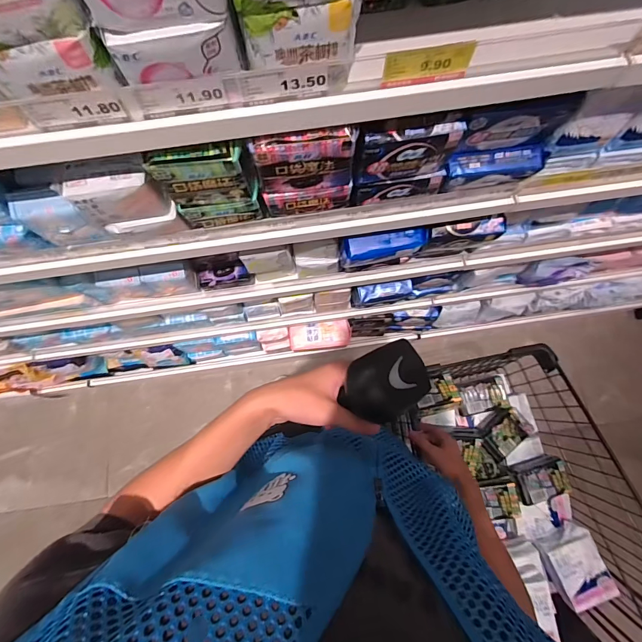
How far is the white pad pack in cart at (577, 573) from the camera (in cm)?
78.0
